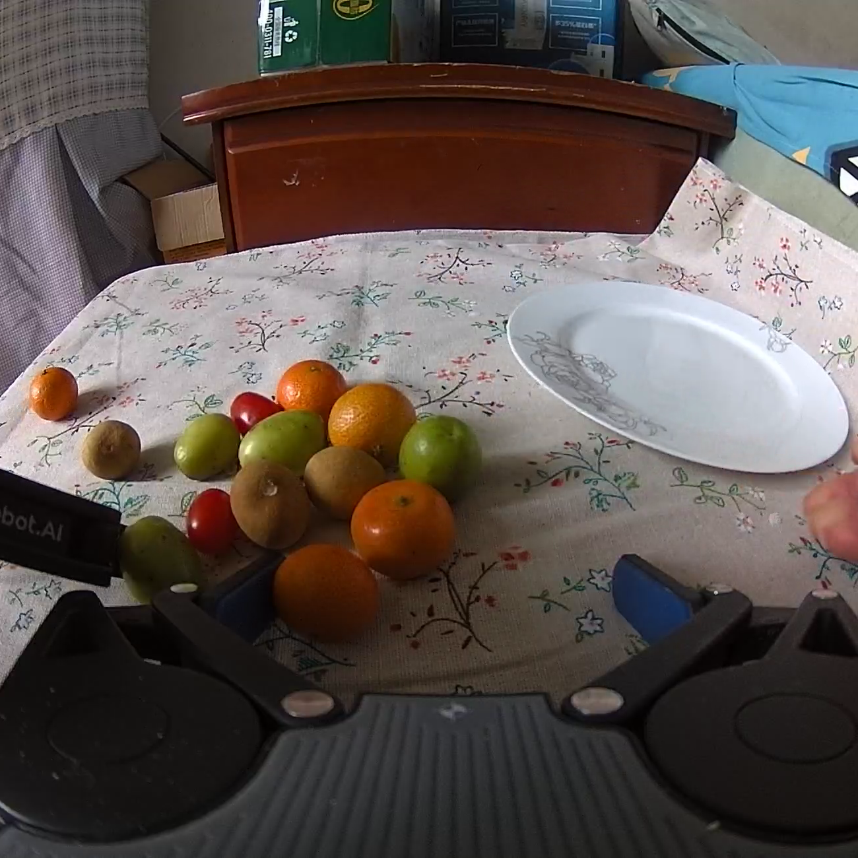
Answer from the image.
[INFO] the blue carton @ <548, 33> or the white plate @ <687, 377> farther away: The blue carton
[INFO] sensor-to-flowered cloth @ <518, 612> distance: 145 millimeters
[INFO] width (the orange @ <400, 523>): 32 millimeters
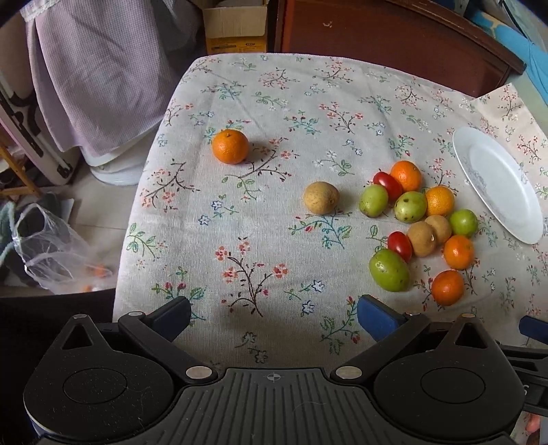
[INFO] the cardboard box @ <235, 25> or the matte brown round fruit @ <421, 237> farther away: The cardboard box
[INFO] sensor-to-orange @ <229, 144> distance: 209 millimeters
